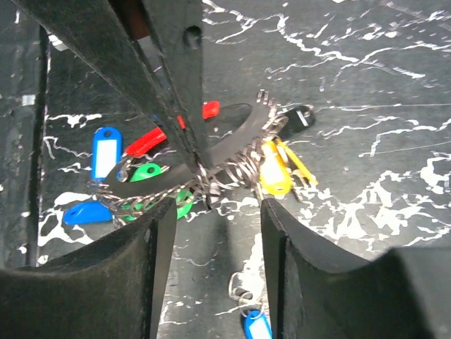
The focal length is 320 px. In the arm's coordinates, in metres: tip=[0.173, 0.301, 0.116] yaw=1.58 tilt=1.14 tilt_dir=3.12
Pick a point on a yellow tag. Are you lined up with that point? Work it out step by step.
Yellow tag: pixel (275, 179)
Where the gripper would land if lowered straight down: (215, 222)
Offset right in the image ≈ 0.044 m
Offset up in the image ≈ 0.030 m
Image right, in the arm's axes = (cos(yaw), sin(yaw)) = (cos(1.58), sin(1.58)) = (-0.009, 1.000)
Image up, in the arm's axes = (-sin(yaw), cos(yaw)) = (-1.000, -0.009)
Move = offset right * image right + offset up * image up = 0.044 * (-0.009, 1.000) + 0.030 * (-1.000, -0.009) = (-0.030, 0.044) m
New position = tip + move = (0.173, 0.301) + (-0.030, 0.044) = (0.143, 0.345) m
Length of the move = sqrt((-0.030)^2 + 0.044^2) = 0.053 m
Lined up (within 0.02 m)? 0.053 >= 0.02, so no
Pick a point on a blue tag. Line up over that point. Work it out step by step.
Blue tag: pixel (107, 138)
Where the gripper would land if lowered straight down: (215, 222)
Offset right in the image ≈ -0.086 m
Offset up in the image ≈ 0.066 m
Image right, in the arm's axes = (cos(yaw), sin(yaw)) = (cos(1.58), sin(1.58)) = (-0.009, 1.000)
Image up, in the arm's axes = (-sin(yaw), cos(yaw)) = (-1.000, -0.009)
Move = offset right * image right + offset up * image up = -0.086 * (-0.009, 1.000) + 0.066 * (-1.000, -0.009) = (-0.065, -0.087) m
New position = tip + move = (0.173, 0.301) + (-0.065, -0.087) = (0.108, 0.214) m
Length of the move = sqrt((-0.065)^2 + (-0.087)^2) = 0.109 m
Lined up before the move (within 0.02 m)? 0.109 >= 0.02, so no
